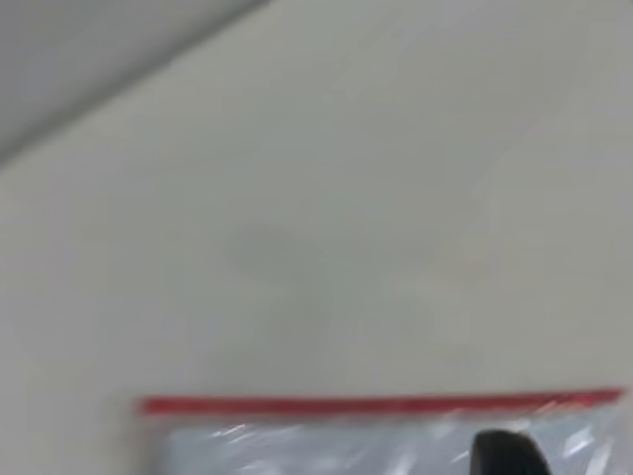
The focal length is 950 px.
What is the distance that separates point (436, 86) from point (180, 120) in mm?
200

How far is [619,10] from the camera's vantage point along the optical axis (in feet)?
2.667

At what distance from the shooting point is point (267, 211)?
1.963 feet

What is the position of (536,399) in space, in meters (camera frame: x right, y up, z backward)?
(0.138, -0.102, -0.594)

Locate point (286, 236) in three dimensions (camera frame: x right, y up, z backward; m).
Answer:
(-0.019, 0.000, -0.595)

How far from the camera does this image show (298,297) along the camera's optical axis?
1.897 feet

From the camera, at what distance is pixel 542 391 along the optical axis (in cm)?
60.2

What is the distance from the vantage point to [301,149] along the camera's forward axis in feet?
2.069

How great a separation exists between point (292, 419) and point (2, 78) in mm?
242

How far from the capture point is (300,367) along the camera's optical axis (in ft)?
1.825

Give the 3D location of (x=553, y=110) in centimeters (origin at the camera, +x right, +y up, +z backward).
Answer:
(17.9, 9.6, -72.5)

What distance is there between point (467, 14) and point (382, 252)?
23.0 centimetres

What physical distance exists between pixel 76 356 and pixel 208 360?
2.86 inches

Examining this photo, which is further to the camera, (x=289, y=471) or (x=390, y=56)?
(x=390, y=56)

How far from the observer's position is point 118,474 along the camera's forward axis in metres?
0.486

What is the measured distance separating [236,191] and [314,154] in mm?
66

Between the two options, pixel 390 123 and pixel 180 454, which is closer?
pixel 180 454

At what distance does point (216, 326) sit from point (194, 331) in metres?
0.014

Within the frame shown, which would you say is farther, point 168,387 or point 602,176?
point 602,176

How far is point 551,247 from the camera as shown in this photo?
66.3 cm

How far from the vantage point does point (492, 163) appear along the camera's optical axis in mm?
682
